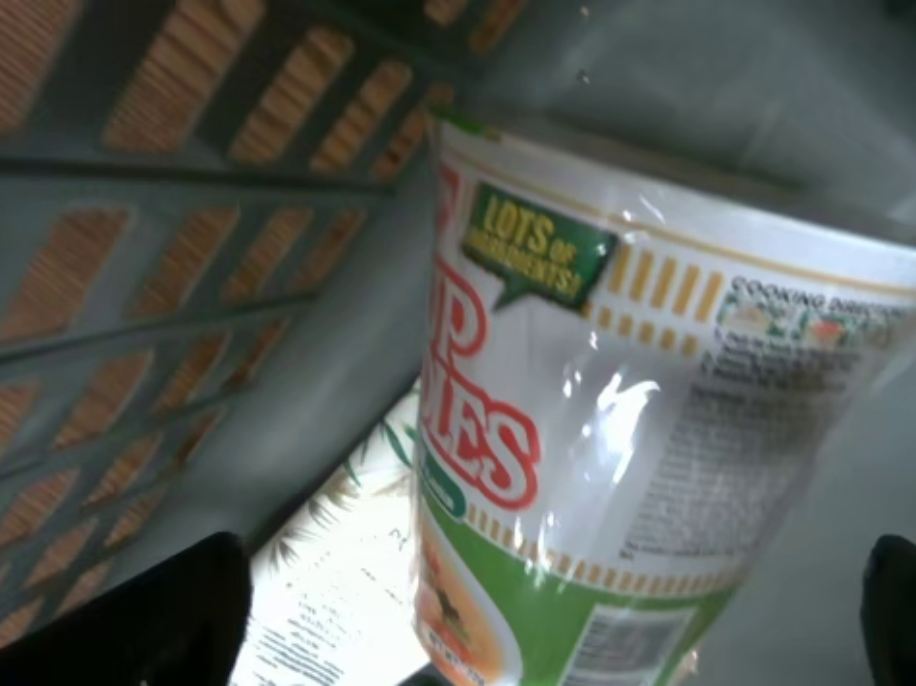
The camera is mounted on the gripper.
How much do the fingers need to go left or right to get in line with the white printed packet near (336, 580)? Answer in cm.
Around 6 centimeters left.
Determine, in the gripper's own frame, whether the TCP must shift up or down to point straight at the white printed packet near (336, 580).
Move the gripper down.
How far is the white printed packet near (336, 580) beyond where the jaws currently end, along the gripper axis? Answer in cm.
6 centimeters.
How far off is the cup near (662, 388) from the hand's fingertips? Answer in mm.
That's about 34 millimeters.
